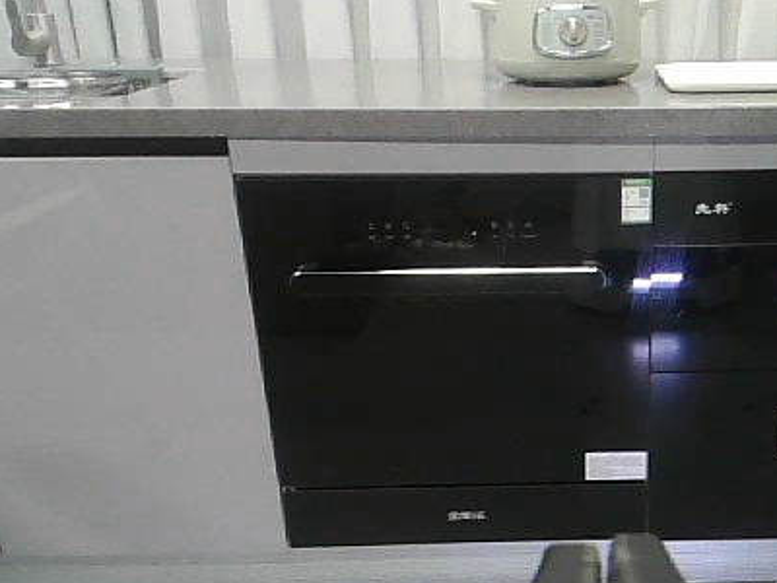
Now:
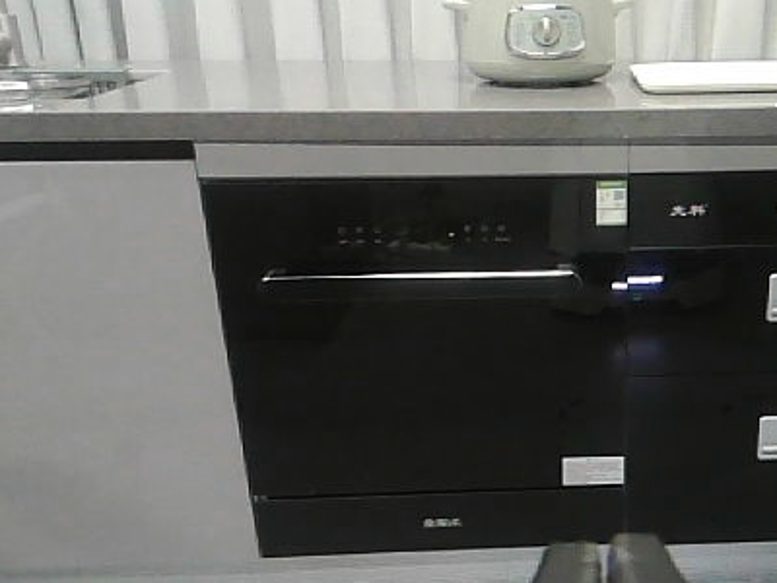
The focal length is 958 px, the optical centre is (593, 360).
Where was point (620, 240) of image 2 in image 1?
[644, 237]
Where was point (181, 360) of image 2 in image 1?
[213, 353]
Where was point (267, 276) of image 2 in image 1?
[298, 271]
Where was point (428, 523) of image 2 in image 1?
[453, 516]
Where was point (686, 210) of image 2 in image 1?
[710, 209]
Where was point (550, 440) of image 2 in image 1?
[572, 435]
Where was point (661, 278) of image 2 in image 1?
[682, 276]
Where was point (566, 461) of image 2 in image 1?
[588, 456]
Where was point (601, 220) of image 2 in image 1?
[626, 218]
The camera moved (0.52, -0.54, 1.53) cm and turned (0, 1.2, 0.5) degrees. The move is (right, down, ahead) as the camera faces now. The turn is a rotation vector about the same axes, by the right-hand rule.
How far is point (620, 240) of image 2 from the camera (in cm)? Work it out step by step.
Match in image 1: (644, 237)
Lens distortion: small
With the camera's turn undone = (644, 237) rotated by (0, -1.2, -0.5) degrees = (623, 237)
Shift in x = 623 - 620 = 3 px, too small to triangulate
Depth by eye ~ 138.0 cm
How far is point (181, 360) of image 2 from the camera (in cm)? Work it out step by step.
Match in image 1: (213, 353)
Lens distortion: small
With the camera's turn undone = (213, 353) rotated by (0, -1.2, -0.5) degrees = (190, 356)
Shift in x = 190 - 181 = 9 px, too small to triangulate
Depth by eye ~ 140.8 cm
